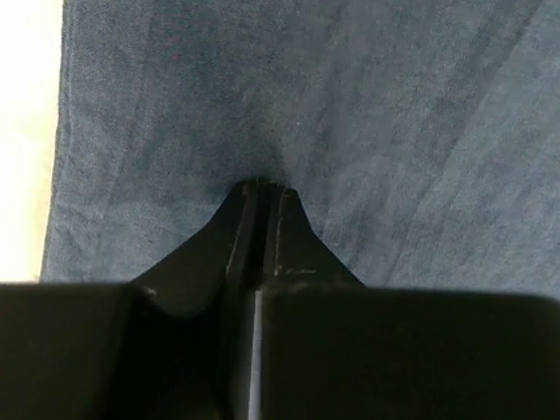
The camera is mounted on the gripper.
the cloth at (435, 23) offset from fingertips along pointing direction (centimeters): 1.7
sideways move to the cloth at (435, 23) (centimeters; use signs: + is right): 4.1
